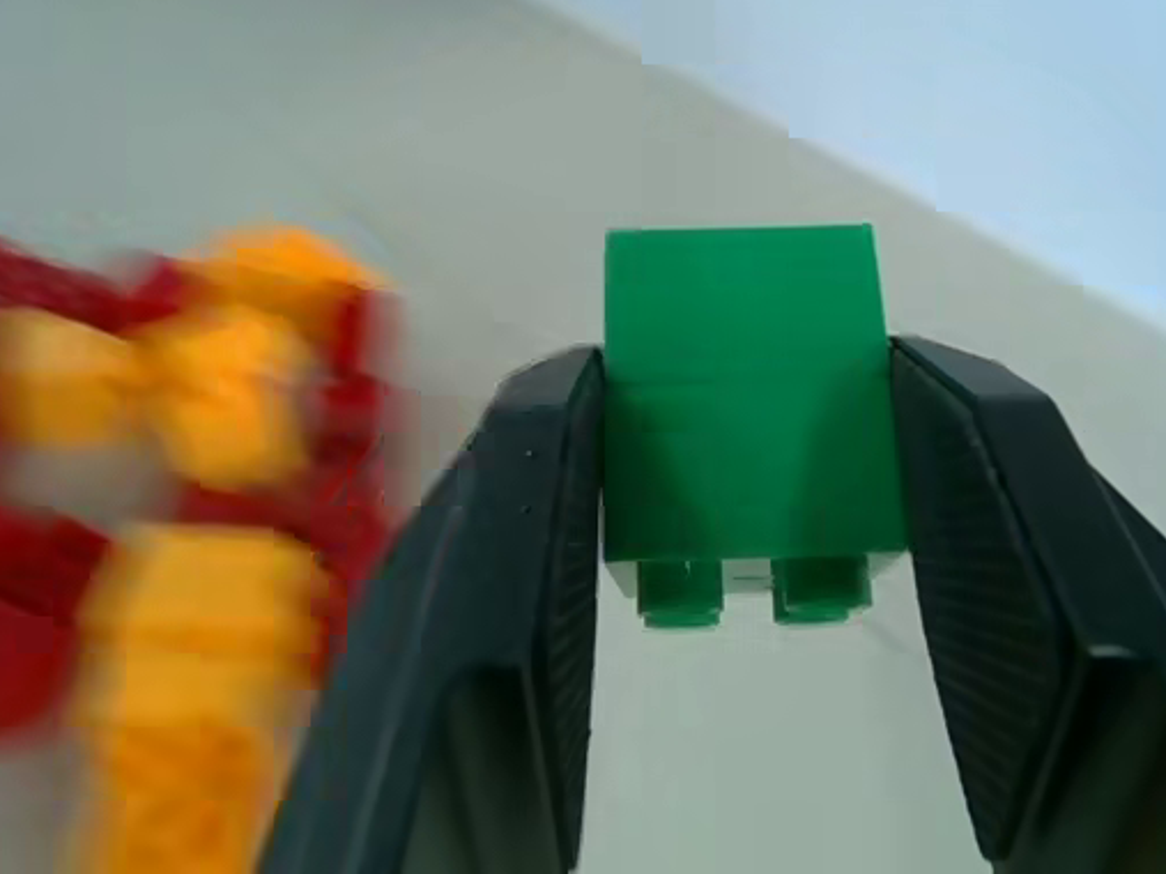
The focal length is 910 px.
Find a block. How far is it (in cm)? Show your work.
Pixel: (63, 378)
Endpoints: (63, 318), (63, 445)
Size in the image = 445 - 318 = 127 px
Real size ~ 3.7 cm
Distance from the camera = focal length * real size / size in the image = 910 * 3.7 / 127 = 26.5 cm
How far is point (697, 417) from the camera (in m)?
0.094
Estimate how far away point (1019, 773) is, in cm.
6.4
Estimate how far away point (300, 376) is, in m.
0.282
